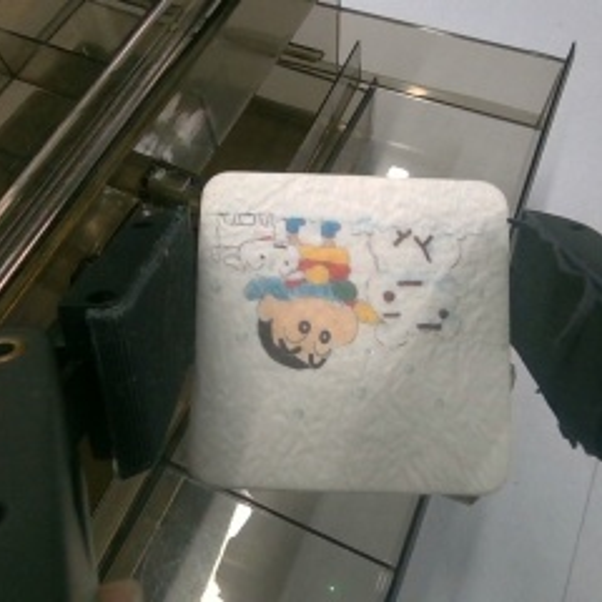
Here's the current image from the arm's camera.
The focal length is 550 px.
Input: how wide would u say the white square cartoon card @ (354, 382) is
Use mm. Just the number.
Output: 51
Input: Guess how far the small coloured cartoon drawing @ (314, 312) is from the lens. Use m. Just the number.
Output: 0.089
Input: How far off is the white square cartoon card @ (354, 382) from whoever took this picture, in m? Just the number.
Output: 0.087
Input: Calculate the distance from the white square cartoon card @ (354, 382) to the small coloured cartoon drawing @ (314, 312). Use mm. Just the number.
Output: 13
